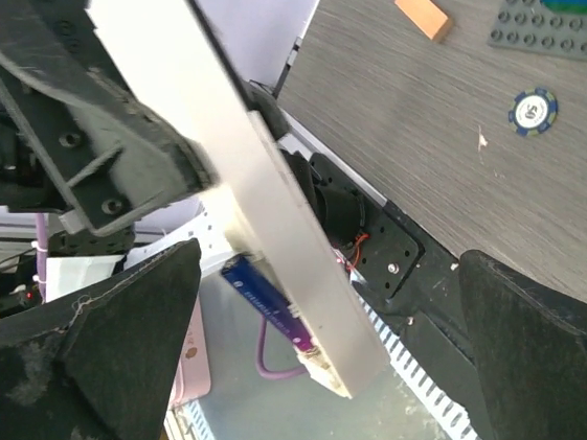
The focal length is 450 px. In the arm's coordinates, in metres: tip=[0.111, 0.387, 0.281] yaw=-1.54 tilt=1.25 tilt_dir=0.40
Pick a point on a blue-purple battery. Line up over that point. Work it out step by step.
Blue-purple battery: pixel (243, 275)
Spot straight below the gripper: (327, 257)
Error right in the image ≈ -0.020 m
Error up in the image ≈ -0.006 m
Image right, in the arm's axes = (cos(yaw), sin(yaw)) = (cos(-1.54), sin(-1.54)) = (0.031, -1.000)
Image up, in the arm's axes = (-sin(yaw), cos(yaw)) = (1.000, 0.031)
Move = error right · image right + error up · image up = -0.020 · (0.031, -1.000) + (-0.006) · (1.000, 0.031) = (-0.007, 0.020) m
Target = tip + move = (0.111, 0.387) + (-0.007, 0.020) = (0.104, 0.407) m
Distance to move = √((-0.007)² + 0.020²) = 0.021 m
Lined up already (within 0.02 m)? 0.021 ≥ 0.02, so no
